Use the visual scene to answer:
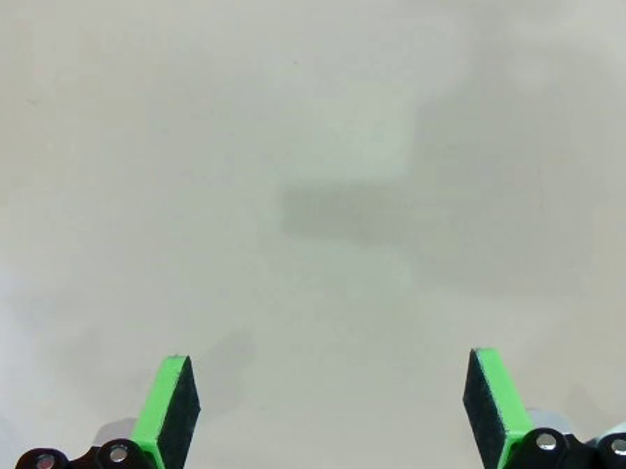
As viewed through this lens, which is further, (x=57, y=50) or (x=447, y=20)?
(x=57, y=50)

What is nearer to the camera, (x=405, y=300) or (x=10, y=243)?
(x=405, y=300)

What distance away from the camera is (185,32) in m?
0.258

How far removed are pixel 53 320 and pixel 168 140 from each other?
0.168 m

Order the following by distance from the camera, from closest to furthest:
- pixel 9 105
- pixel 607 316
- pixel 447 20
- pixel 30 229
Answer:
1. pixel 447 20
2. pixel 607 316
3. pixel 9 105
4. pixel 30 229

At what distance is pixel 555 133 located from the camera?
240 millimetres

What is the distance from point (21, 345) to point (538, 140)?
389 millimetres

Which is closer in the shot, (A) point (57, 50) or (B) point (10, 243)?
(A) point (57, 50)

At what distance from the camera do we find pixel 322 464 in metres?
0.328

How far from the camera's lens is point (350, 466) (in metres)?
0.325

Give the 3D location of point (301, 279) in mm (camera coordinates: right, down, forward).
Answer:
(-7, 26, 289)

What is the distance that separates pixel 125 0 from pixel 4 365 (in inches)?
12.01

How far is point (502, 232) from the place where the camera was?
10.27 inches

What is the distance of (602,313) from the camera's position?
26.3 cm

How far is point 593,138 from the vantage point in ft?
0.777

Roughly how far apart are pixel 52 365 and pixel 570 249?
14.50 inches

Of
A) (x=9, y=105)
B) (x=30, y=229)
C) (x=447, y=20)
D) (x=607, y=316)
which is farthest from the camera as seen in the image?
(x=30, y=229)

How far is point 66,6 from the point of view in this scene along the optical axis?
0.865ft

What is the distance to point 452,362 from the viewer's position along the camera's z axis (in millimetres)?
288

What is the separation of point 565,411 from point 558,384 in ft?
0.077

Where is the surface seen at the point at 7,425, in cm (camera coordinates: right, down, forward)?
(-28.2, 17.8, 38.5)

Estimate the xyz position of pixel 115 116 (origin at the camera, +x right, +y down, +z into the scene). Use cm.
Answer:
(-11.8, -6.9, 27.9)

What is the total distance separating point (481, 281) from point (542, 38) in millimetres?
136
